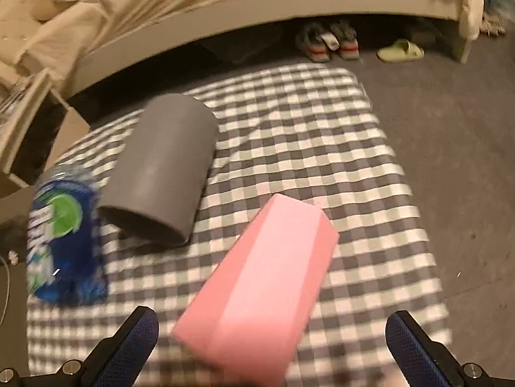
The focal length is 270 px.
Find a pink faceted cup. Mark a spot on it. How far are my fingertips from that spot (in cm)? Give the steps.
Where the fingertips would meet: pixel (275, 306), depth: about 12.9 cm
Pink faceted cup: pixel (259, 301), depth: about 12.2 cm
Forward = object depth - fingertip depth = 12.2 - 12.9 = -0.7 cm
Right of the fingertips: about -0.7 cm
Down from the fingertips: about -0.5 cm
Straight-line distance = sqrt(forward^2 + right^2 + down^2) = sqrt((-0.7)^2 + (-0.7)^2 + (-0.5)^2) = 1.1 cm
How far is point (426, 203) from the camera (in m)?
0.69
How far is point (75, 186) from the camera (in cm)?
18.1
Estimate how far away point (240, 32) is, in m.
1.01
